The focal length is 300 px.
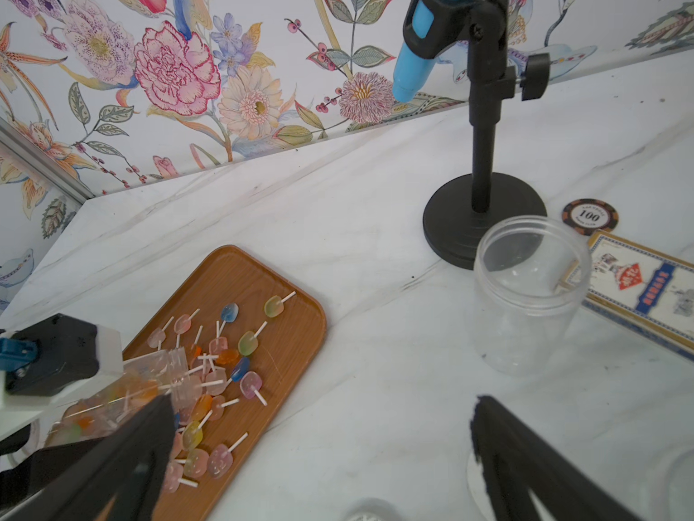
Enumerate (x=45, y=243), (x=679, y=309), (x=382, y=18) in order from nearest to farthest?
(x=679, y=309) → (x=382, y=18) → (x=45, y=243)

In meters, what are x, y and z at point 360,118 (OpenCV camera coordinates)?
(0.021, -0.221, 0.500)

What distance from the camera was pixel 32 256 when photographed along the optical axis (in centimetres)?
63.0

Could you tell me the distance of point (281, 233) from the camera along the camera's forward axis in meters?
0.410

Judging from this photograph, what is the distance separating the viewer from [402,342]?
0.938ft

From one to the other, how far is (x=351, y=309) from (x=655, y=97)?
38.9cm

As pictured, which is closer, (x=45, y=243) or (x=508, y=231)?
(x=508, y=231)

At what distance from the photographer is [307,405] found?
280 millimetres

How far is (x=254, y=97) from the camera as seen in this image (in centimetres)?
47.9

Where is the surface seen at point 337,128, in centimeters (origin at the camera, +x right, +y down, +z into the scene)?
(-1.9, -21.3, 51.4)

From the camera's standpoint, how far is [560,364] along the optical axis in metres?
0.245

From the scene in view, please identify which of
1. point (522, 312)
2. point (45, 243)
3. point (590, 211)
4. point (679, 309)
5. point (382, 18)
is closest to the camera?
point (522, 312)

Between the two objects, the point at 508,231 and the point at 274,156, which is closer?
the point at 508,231

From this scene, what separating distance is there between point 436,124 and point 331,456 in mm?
398

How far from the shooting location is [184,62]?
44.3cm

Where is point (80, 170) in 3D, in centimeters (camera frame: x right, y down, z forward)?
(-62.4, -19.5, 65.2)

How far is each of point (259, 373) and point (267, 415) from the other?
3.9 centimetres

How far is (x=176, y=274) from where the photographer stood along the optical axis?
43.2 centimetres

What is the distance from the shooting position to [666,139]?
317 mm

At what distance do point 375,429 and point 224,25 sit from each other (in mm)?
498

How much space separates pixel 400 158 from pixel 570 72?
0.249 m

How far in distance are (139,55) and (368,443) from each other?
1.920 feet

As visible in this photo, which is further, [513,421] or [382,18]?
[382,18]
